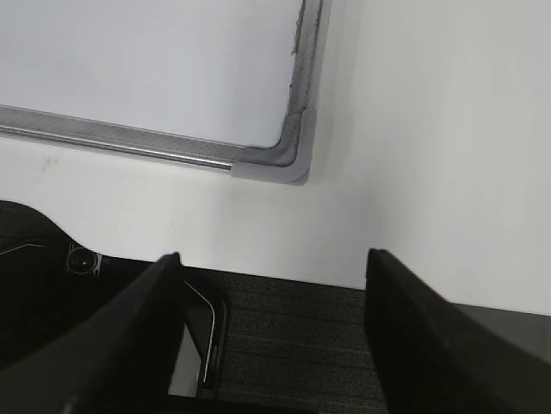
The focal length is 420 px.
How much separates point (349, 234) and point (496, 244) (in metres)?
0.096

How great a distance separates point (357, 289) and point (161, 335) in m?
0.192

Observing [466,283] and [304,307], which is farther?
[304,307]

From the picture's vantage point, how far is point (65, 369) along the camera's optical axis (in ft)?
0.224

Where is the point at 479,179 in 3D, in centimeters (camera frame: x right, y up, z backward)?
(13.3, 0.8, -27.9)

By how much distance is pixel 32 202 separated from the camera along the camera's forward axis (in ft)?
0.862

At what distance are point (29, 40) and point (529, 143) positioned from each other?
32.3cm

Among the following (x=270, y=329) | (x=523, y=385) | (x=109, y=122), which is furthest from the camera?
(x=270, y=329)

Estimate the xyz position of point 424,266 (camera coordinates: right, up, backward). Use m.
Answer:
(0.094, -0.048, -0.272)

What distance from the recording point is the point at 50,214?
26.3 cm

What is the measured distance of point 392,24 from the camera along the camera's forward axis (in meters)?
0.282

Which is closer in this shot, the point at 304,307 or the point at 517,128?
the point at 517,128

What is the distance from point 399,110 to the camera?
0.914ft

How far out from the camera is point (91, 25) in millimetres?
262

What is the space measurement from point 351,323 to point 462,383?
0.953m

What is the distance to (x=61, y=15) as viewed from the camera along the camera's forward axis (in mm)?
261

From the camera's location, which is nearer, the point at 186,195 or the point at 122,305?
the point at 122,305

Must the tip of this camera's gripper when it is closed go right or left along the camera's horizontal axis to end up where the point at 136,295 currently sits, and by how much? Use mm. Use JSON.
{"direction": "left", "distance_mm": 30}

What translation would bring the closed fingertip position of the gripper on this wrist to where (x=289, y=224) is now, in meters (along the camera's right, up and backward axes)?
(0.009, 0.004, -0.149)

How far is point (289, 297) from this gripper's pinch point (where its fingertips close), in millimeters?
865

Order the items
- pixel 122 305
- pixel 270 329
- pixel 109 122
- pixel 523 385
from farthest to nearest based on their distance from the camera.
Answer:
1. pixel 270 329
2. pixel 109 122
3. pixel 122 305
4. pixel 523 385

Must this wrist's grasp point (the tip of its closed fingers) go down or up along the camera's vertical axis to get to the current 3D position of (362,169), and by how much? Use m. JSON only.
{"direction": "up", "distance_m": 0.040}

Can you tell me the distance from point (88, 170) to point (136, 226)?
46 millimetres

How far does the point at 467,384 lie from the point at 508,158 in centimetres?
25.6

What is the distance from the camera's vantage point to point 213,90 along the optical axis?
10.40 inches

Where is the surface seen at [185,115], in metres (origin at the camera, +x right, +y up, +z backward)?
(-0.057, 0.047, -0.262)

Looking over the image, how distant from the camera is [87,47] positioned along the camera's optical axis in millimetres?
261
